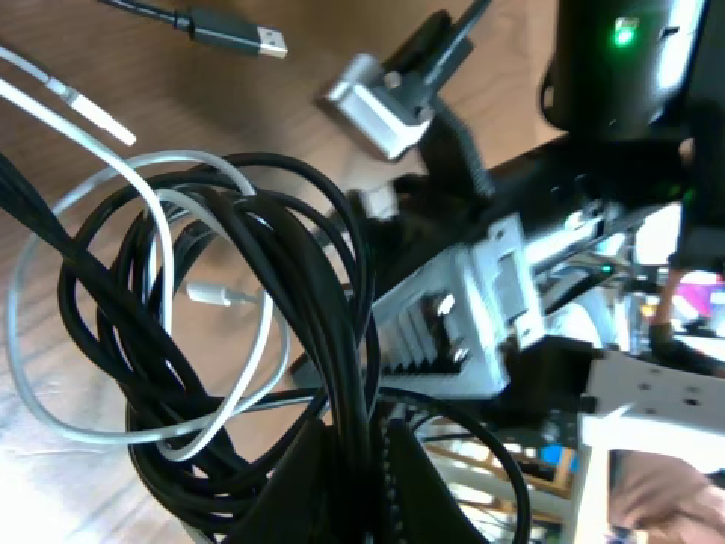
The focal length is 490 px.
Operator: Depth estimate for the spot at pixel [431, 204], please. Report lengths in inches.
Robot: 7.9 in
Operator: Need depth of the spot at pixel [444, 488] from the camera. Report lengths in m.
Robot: 0.067 m
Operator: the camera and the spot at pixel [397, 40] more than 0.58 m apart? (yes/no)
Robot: no
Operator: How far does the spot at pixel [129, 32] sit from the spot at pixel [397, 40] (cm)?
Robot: 26.6 cm
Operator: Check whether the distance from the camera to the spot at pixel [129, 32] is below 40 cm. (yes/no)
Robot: yes
